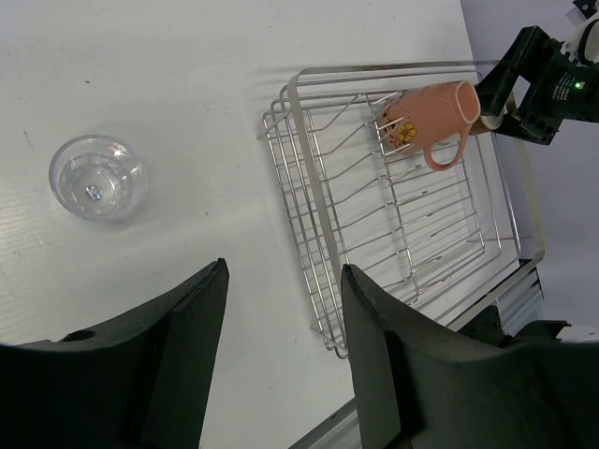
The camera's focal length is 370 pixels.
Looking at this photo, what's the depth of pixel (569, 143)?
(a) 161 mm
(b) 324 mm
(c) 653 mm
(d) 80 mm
(c) 653 mm
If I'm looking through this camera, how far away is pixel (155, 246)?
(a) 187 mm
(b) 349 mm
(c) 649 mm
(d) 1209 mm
(b) 349 mm
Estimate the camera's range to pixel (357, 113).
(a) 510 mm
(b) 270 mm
(a) 510 mm
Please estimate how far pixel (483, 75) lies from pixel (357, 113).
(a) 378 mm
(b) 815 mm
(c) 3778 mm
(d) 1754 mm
(a) 378 mm
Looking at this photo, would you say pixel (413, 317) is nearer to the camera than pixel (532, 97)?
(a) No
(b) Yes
(b) Yes
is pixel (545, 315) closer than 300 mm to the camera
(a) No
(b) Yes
(a) No
